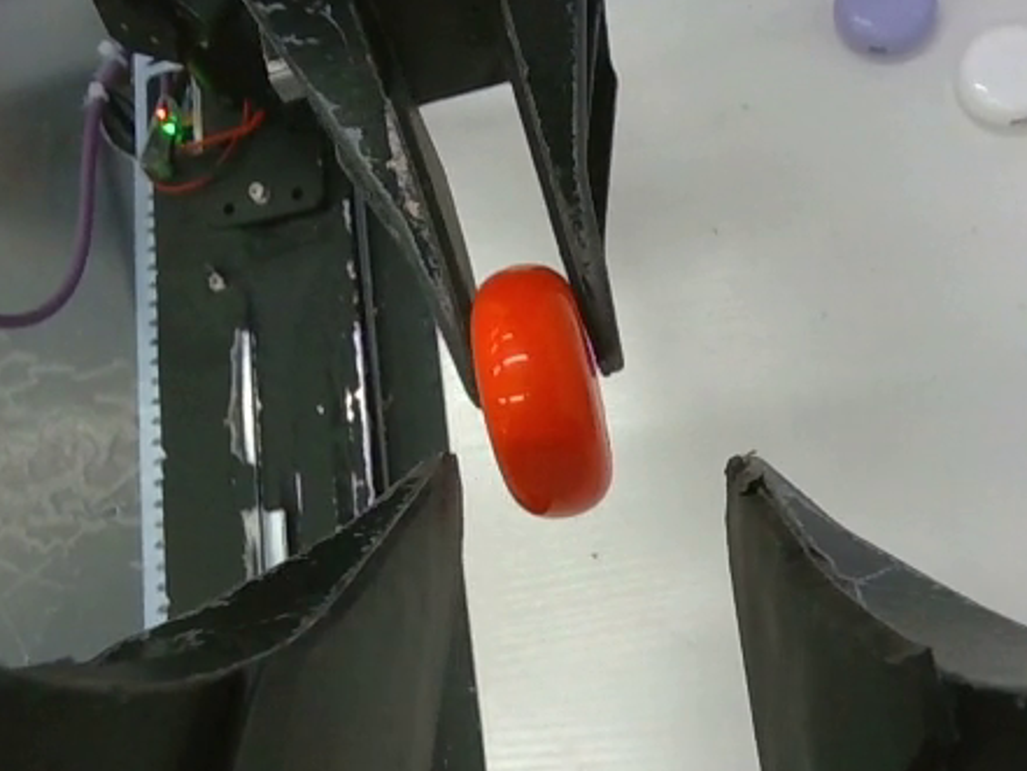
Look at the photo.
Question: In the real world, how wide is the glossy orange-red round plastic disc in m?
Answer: 0.021 meters

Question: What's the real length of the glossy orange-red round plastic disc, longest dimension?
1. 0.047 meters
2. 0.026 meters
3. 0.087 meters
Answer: 1. 0.047 meters

